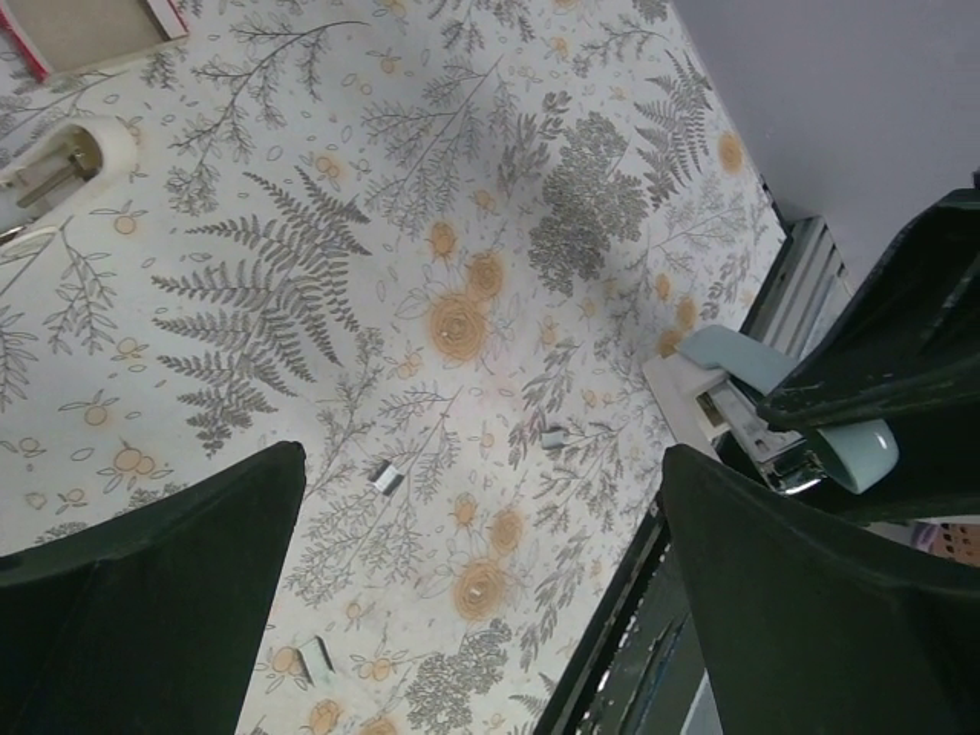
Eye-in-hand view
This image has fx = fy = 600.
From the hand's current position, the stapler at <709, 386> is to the right.
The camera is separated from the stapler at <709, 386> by 8.6 inches.
